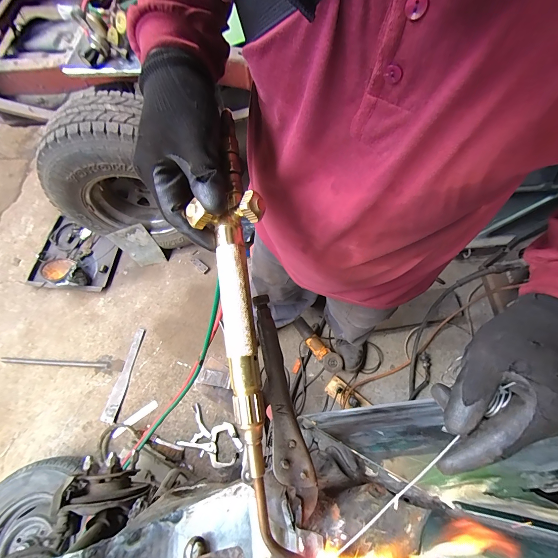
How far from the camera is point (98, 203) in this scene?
52.52 inches

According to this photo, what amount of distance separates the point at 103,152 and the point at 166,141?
1.022m

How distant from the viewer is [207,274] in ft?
5.149

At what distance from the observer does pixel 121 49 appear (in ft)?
3.845

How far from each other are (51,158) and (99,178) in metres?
0.160

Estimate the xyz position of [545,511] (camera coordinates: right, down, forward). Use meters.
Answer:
(0.201, 0.176, 0.221)

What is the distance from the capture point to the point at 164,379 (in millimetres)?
1332

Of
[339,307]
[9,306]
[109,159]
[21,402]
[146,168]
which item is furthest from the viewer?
[9,306]

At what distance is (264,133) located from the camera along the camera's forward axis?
352 millimetres

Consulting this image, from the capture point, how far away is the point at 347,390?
1.217m

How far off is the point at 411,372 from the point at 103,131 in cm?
152.2

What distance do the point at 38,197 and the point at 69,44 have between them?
38.03 inches

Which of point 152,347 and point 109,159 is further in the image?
point 152,347

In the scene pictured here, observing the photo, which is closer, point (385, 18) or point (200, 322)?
point (385, 18)

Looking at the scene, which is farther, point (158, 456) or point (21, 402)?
point (21, 402)

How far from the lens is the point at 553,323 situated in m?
0.245

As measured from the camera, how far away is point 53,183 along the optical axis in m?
1.155

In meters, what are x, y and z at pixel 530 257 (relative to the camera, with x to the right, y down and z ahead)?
(0.260, -0.023, 0.302)

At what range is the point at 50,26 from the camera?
1.877 meters

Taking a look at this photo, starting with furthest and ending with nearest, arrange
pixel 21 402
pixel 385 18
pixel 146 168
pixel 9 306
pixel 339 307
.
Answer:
pixel 9 306 > pixel 21 402 > pixel 339 307 > pixel 146 168 > pixel 385 18

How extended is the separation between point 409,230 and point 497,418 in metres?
0.180

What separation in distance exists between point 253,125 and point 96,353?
144.0 centimetres

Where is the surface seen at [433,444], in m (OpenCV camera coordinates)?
(0.153, 0.164, 0.288)
